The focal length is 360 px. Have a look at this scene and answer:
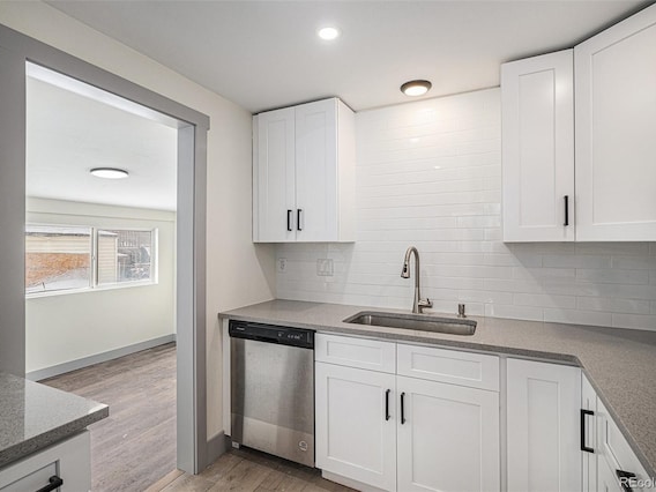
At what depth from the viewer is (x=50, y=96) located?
1.99 meters

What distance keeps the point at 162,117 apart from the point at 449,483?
245cm

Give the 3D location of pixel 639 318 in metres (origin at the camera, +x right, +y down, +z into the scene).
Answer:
(1.66, 0.38, 1.96)

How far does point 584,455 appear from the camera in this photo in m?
1.50

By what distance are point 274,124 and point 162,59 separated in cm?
87

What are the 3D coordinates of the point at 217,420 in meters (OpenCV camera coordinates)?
(-0.73, 1.16, 2.41)

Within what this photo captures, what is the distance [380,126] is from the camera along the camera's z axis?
8.68 ft

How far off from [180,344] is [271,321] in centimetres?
60

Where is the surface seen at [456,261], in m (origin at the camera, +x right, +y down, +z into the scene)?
(0.85, 0.10, 2.43)

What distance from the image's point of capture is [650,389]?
3.83ft

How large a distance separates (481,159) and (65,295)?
16.7ft

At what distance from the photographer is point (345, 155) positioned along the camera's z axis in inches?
102

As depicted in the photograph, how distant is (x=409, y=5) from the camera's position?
59.8 inches

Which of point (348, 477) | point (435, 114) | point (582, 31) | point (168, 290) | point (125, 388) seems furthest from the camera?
point (168, 290)

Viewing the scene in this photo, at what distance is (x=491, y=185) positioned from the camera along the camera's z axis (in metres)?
2.32

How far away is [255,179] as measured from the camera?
275 cm

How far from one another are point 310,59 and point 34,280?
4.64 m

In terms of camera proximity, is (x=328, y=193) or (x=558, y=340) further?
(x=328, y=193)

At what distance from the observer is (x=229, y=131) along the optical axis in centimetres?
254

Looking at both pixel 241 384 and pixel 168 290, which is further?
pixel 168 290

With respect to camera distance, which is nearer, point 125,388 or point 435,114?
point 435,114

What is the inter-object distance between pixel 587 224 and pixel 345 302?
160cm

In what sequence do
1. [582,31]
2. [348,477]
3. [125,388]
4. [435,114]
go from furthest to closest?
1. [125,388]
2. [435,114]
3. [348,477]
4. [582,31]
